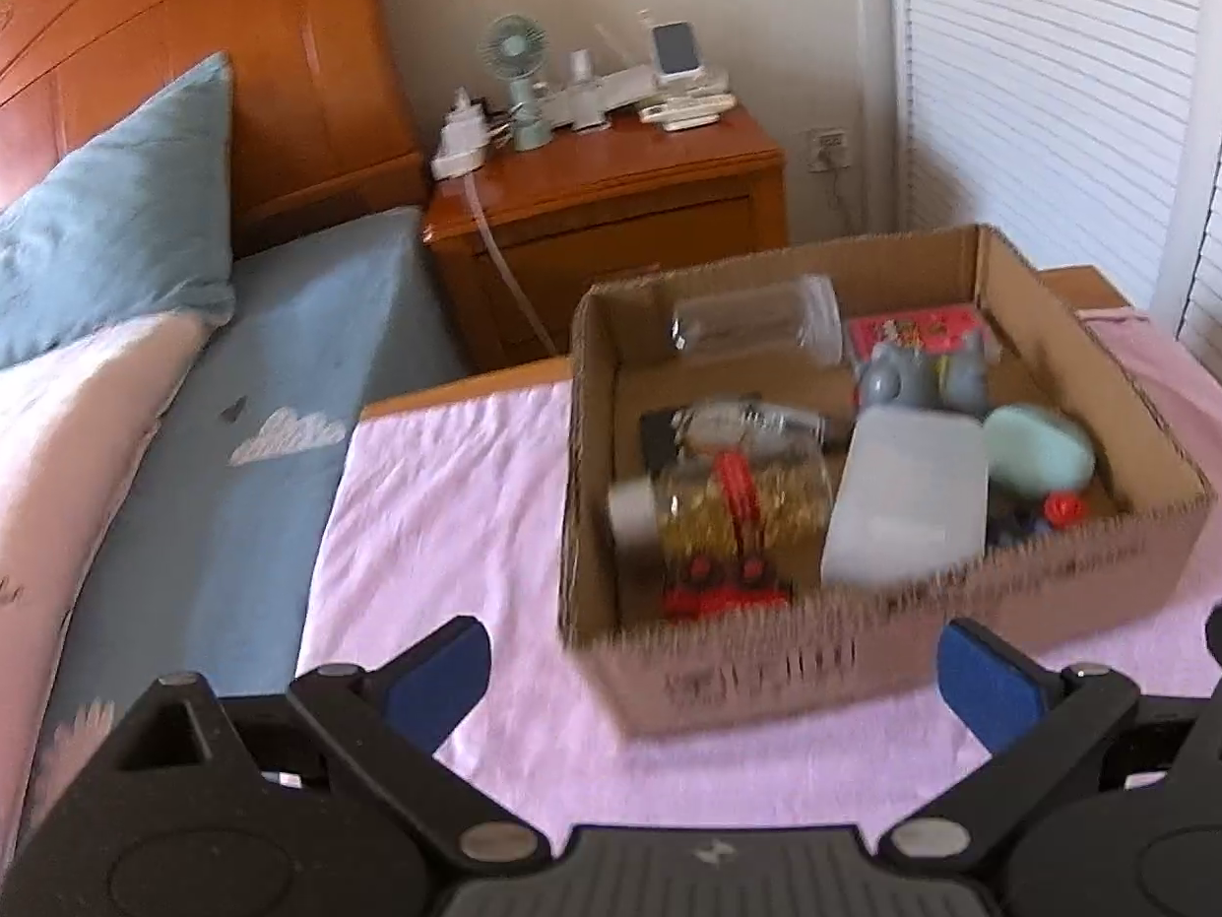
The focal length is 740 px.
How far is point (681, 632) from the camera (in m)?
0.234
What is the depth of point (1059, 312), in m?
0.348
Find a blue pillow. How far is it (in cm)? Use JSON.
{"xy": [123, 232], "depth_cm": 69.3}
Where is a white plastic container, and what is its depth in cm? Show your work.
Pixel: (917, 472)
Opposite edges: (838, 493), (986, 505)
Size in the image = √((986 - 838)² + (505 - 493)²) = 148 px
Physical size ≈ 6.2 cm
Depth = focal length × physical size / size in the image = 740 × 6.2 / 148 = 31.0 cm
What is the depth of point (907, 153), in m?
1.277
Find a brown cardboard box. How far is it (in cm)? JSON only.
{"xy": [846, 645], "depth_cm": 25.1}
